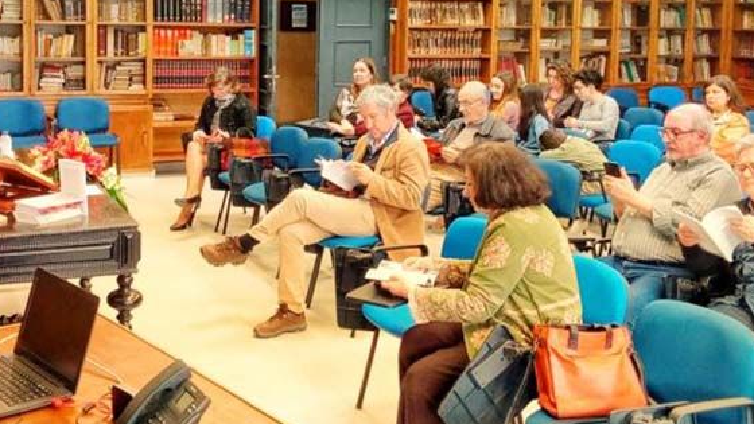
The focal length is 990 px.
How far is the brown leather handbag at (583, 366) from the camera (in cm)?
306.1
